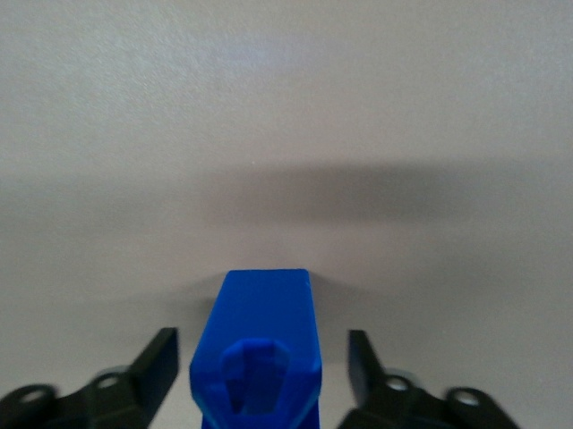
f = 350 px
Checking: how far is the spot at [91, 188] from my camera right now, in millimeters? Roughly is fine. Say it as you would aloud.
One hundred eighty-one millimetres
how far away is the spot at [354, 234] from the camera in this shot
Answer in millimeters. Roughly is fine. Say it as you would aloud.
One hundred eighty-nine millimetres
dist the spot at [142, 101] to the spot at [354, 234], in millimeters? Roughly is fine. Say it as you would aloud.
One hundred twenty-nine millimetres
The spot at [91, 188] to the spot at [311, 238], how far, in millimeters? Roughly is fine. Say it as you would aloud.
One hundred nineteen millimetres
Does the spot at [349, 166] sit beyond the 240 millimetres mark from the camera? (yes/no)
No
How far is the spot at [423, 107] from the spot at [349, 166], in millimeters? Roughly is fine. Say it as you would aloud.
Forty-seven millimetres
